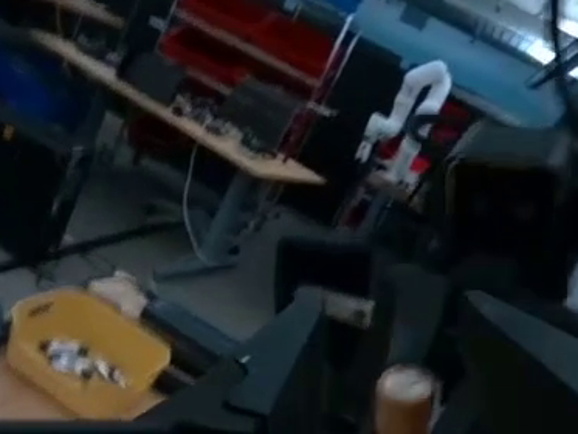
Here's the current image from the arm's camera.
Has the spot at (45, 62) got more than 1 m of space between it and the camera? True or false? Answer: True
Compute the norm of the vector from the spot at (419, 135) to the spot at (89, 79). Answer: 2.04 m
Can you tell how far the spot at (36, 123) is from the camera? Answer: 2.32 m
